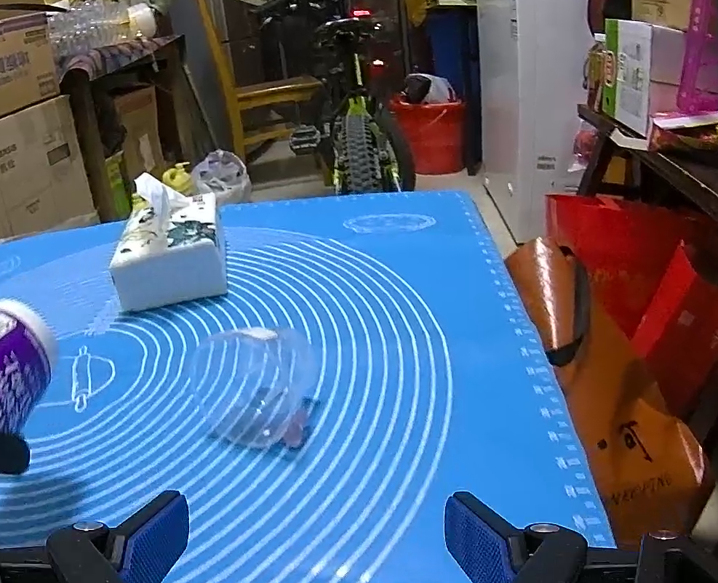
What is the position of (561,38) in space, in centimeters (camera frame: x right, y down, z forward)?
(52.5, -67.2, 123.7)

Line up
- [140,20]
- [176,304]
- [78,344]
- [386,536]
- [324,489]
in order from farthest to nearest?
[140,20]
[176,304]
[78,344]
[324,489]
[386,536]

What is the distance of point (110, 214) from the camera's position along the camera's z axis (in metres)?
1.436

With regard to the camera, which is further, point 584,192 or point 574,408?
point 584,192

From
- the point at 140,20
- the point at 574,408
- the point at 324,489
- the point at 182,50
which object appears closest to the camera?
the point at 324,489

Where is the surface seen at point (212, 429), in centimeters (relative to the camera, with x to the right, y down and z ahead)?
(-8.2, 7.7, 29.1)

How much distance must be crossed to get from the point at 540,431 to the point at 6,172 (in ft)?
3.903

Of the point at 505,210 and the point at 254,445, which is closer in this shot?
the point at 254,445

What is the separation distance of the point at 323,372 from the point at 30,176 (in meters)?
1.100

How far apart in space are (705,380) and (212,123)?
198.5 cm

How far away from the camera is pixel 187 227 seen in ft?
1.413

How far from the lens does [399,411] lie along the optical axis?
0.296 m

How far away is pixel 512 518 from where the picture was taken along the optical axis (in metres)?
0.223

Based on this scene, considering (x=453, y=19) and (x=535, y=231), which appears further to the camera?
(x=453, y=19)

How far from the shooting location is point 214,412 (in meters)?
0.305

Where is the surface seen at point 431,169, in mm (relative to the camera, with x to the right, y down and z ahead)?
(300, -511, 2217)

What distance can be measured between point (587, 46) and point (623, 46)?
0.403 m

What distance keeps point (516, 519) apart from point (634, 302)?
0.839 meters

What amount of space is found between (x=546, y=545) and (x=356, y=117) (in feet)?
2.932

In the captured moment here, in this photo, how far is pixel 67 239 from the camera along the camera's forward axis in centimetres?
62.6

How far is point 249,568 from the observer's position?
0.208 m

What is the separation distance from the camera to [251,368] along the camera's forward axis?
34.1cm

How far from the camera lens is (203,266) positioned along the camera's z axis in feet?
1.374
